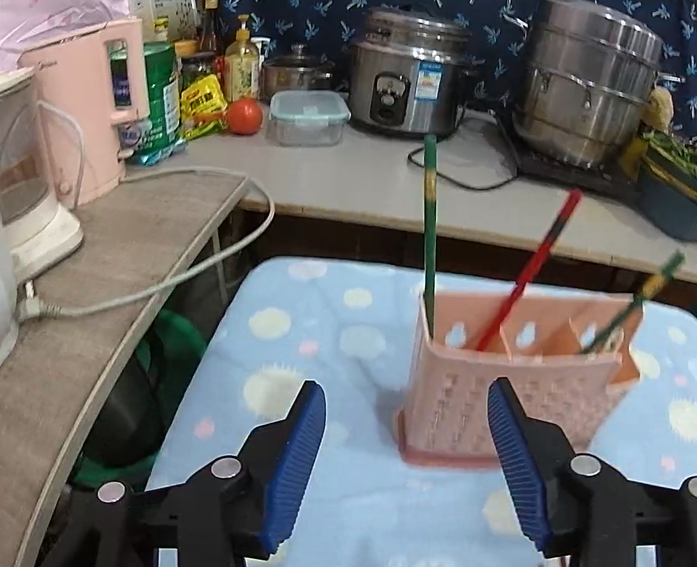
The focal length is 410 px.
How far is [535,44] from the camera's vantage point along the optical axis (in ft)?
2.039

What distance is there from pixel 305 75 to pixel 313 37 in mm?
199

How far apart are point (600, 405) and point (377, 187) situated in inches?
18.17

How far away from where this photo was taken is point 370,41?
0.708m

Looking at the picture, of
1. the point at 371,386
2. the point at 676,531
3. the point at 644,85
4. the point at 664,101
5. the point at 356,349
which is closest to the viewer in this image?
the point at 676,531

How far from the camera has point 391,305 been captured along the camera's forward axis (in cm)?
47.8

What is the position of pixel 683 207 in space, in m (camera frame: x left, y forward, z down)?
(-0.609, 0.558, -0.143)

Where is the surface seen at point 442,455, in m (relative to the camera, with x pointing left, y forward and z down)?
(-0.074, 0.310, 0.143)

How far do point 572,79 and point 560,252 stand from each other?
324mm

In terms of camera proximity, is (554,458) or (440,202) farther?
(440,202)

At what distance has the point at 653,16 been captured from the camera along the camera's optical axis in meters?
0.685

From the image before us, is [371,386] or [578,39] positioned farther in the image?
[578,39]

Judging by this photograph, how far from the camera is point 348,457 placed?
1.072 feet

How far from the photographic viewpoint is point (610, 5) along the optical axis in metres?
0.710

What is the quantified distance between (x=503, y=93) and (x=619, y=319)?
95.7 cm

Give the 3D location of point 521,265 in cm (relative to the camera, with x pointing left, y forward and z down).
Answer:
(-27.7, 61.7, -2.9)

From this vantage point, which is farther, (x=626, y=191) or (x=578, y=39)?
(x=626, y=191)

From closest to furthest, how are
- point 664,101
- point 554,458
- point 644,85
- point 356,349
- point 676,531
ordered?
point 676,531 → point 554,458 → point 356,349 → point 644,85 → point 664,101

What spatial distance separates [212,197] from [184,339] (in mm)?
258

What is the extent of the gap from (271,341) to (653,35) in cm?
81.1

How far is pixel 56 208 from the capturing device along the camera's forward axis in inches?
17.12

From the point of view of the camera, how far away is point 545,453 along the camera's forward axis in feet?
0.249

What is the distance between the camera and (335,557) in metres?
0.257
